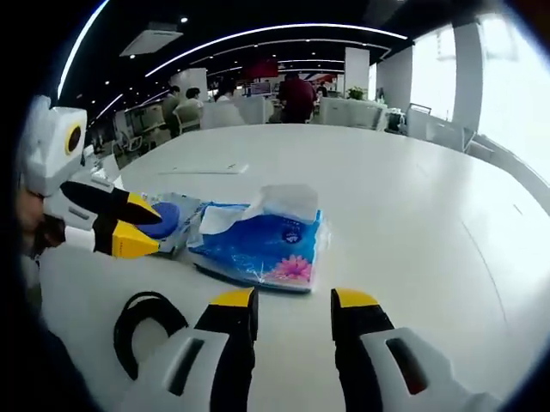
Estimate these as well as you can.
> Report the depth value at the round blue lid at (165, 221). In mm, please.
Roughly 241 millimeters
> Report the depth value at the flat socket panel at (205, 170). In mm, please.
Roughly 414 millimeters
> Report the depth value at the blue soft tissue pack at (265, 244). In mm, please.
Roughly 183 millimeters
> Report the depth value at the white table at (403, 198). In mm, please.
Roughly 291 millimeters
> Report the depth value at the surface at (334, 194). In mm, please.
Roughly 305 millimeters
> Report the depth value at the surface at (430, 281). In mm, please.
Roughly 153 millimeters
